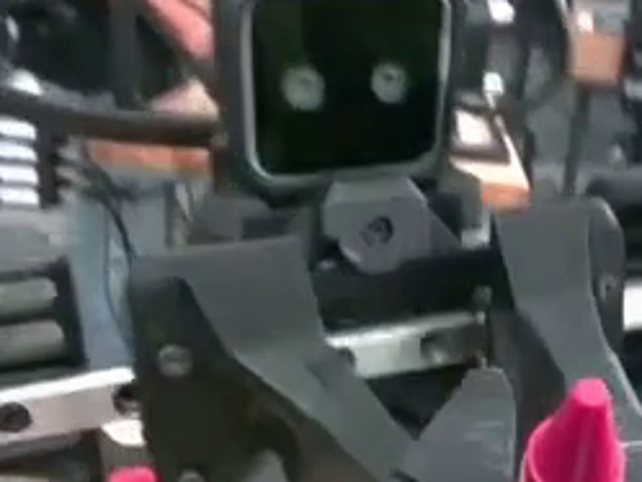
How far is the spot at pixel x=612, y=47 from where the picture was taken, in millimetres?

3749 mm, roughly.

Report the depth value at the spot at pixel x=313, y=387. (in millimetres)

That's 134 mm.

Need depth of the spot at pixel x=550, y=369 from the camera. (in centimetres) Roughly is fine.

The spot at pixel x=550, y=369 sits about 14 cm away.

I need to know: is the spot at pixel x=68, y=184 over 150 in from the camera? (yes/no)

no

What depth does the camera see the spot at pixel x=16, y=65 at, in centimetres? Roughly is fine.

Close to 183 cm.

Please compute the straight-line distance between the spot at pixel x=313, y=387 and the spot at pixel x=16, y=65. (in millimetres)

About 1836 mm, straight-line.

